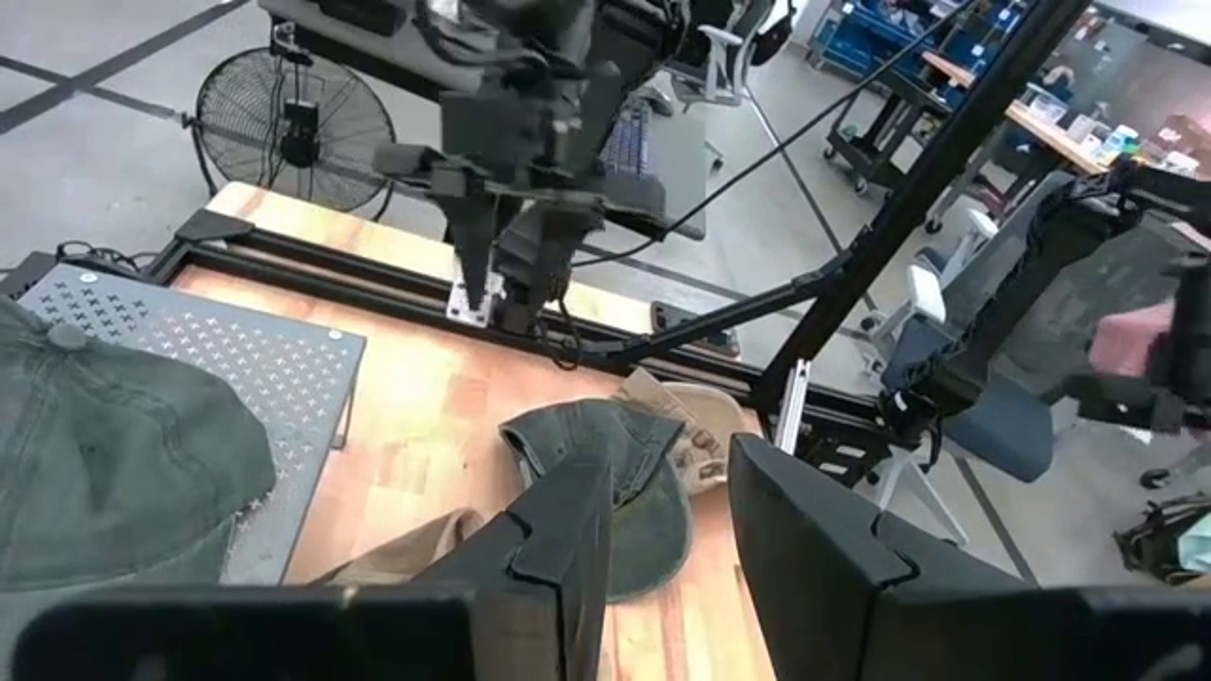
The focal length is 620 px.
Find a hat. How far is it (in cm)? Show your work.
Location: (591, 426)
Endpoints: (578, 402), (664, 581)
Apparent size = sqrt((664 - 578)^2 + (581 - 402)^2) = 199 px
Physical size: about 22.1 cm
Depth = focal length * physical size / apparent size = 620 * 22.1 / 199 = 68.9 cm
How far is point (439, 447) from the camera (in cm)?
62.4
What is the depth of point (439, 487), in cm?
59.0
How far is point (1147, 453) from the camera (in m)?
3.201
